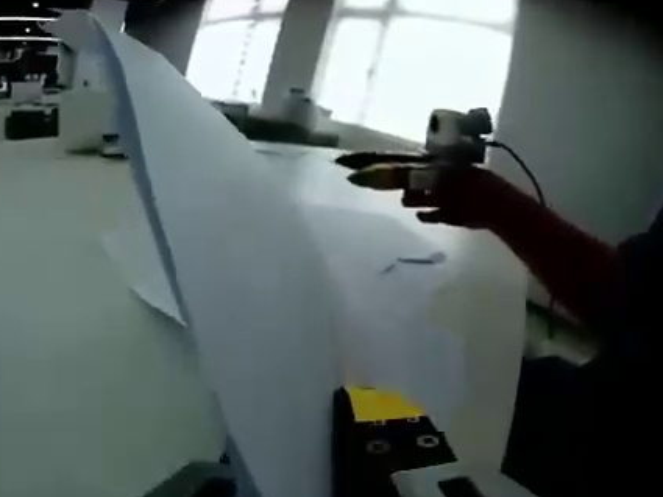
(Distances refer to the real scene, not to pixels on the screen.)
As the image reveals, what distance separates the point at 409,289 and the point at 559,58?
8.596ft

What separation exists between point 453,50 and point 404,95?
1.935ft

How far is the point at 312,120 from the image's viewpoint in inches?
101.19

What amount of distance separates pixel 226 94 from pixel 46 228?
3.918 meters

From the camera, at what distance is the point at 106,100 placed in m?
0.566

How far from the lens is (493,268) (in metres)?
0.503

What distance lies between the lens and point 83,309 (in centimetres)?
18.9

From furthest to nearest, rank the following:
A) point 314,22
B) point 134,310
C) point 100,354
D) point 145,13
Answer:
point 145,13
point 314,22
point 134,310
point 100,354

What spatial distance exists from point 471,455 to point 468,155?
0.327 meters

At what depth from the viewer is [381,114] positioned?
2.657 m

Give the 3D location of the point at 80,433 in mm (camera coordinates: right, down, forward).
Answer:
(-124, 94, 108)

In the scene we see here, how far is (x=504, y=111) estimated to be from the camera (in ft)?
6.888

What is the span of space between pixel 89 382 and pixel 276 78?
11.539 feet

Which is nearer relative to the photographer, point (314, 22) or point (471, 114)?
point (471, 114)

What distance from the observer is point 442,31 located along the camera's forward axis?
2.208 m

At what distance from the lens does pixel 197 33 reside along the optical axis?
3727 millimetres

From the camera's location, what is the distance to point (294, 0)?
281.0 cm

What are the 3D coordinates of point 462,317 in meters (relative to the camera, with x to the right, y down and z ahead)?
(0.138, 0.073, 0.324)

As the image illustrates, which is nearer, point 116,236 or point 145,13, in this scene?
point 116,236

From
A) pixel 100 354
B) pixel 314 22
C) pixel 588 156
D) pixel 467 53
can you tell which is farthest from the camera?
pixel 314 22

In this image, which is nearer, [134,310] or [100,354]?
[100,354]

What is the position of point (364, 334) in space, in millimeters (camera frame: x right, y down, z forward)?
(27, 70, 262)

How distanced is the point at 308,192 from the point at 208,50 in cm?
423.5
